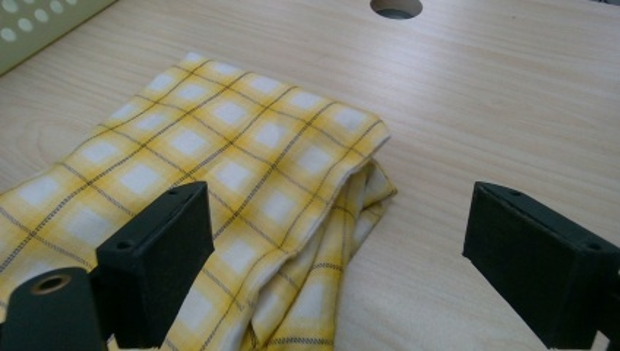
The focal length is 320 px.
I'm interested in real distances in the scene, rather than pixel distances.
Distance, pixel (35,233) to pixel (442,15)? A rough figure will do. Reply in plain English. Approximately 338 millimetres.
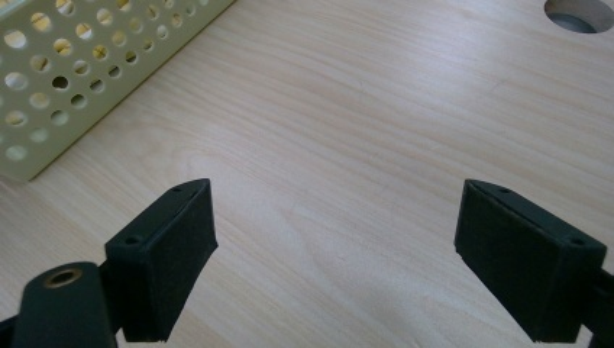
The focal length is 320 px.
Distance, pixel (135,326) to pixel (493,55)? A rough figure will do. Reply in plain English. Approximately 264 millimetres.
